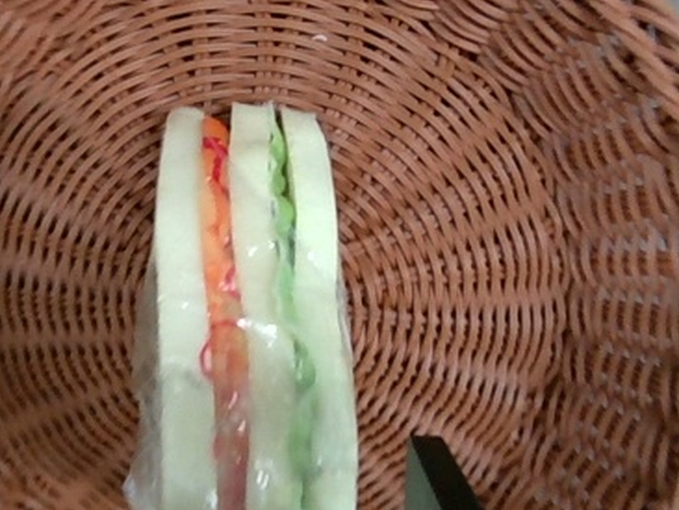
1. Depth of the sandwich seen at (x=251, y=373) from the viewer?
17 centimetres
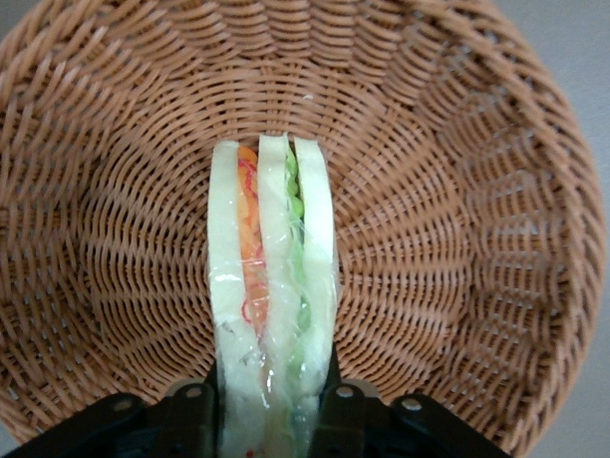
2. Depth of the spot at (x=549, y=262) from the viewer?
17 centimetres
